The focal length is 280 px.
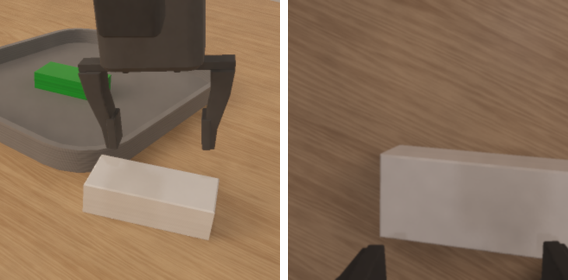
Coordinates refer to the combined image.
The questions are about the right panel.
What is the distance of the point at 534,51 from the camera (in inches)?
5.60

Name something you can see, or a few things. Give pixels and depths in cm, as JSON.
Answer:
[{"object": "block", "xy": [478, 199], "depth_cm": 13.5}]

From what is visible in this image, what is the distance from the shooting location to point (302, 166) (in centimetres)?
19.4

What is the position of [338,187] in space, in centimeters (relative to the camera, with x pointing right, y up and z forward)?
(-5.5, -3.0, 18.9)

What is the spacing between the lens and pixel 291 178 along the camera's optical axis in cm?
19.8

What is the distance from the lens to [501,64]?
0.15m

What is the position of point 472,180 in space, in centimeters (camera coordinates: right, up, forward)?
(2.1, -2.0, 13.5)

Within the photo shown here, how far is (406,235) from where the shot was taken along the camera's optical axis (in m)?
0.15

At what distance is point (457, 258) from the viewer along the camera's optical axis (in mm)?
174

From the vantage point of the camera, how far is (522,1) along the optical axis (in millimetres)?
140

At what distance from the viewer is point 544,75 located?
14.3cm
